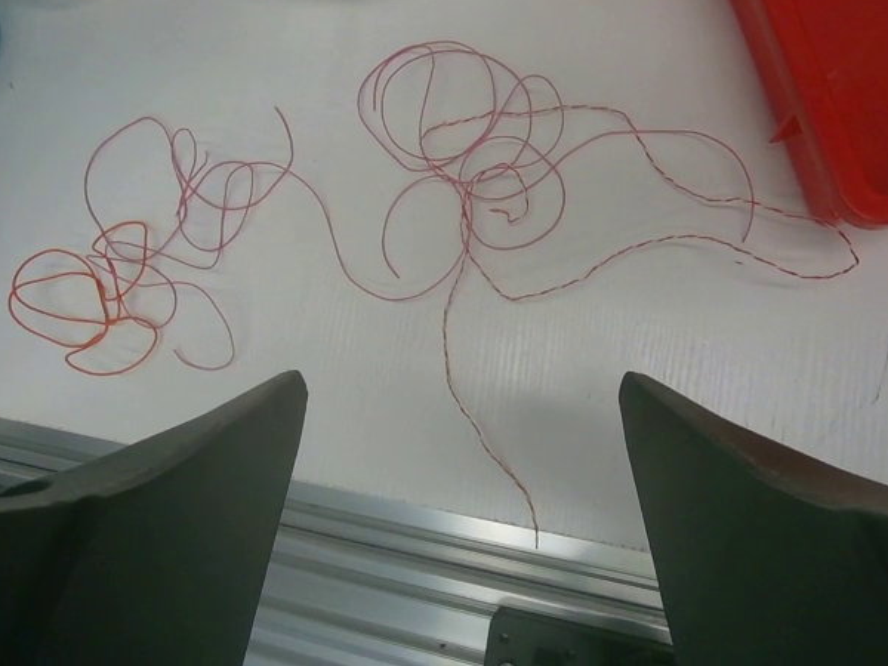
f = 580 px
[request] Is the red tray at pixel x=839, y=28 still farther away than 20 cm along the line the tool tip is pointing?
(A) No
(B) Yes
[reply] (B)
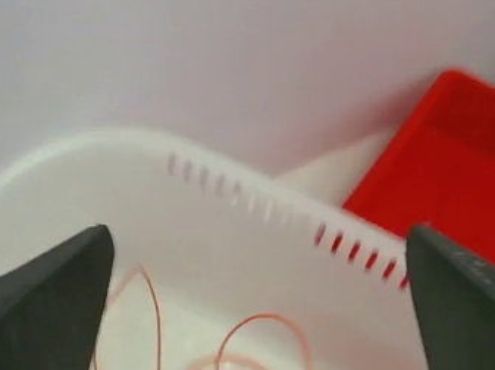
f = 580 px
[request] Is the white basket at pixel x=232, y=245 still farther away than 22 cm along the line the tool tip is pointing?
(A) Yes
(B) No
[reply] (B)
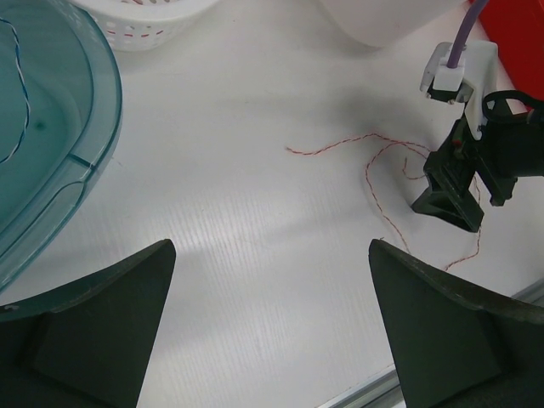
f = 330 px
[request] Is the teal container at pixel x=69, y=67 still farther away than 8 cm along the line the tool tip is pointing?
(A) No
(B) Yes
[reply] (B)
